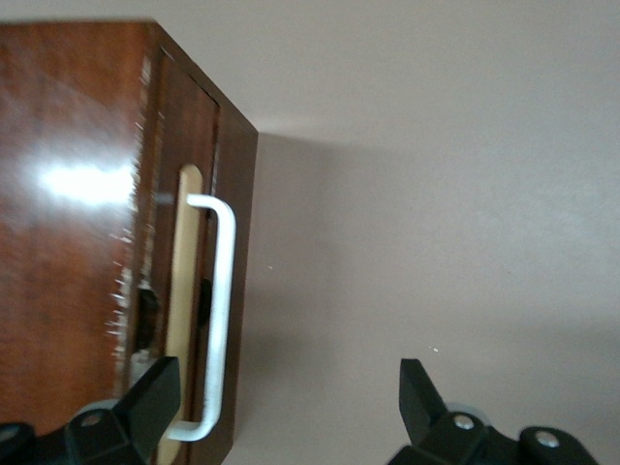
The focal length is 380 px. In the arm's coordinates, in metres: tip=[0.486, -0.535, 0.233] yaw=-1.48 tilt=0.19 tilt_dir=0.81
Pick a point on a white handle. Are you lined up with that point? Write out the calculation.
White handle: at (184, 430)
Spot straight below the gripper: (332, 308)
Gap right in the image: about -0.088 m
Gap up in the image: about -0.061 m
Image right, in the arm's axes = (cos(yaw), sin(yaw)) = (cos(-1.48), sin(-1.48)) = (0.091, -0.996)
Image up, in the arm's axes = (-sin(yaw), cos(yaw)) = (0.996, 0.091)
Move = gap right * image right + gap up * image up = -0.088 * (0.091, -0.996) + (-0.061) * (0.996, 0.091) = (-0.069, 0.082) m
Target = tip + move = (0.486, -0.535) + (-0.069, 0.082) = (0.417, -0.453) m
Length of the move = sqrt((-0.069)^2 + 0.082^2) = 0.107 m
Lined up (within 0.02 m)? 0.107 >= 0.02, so no
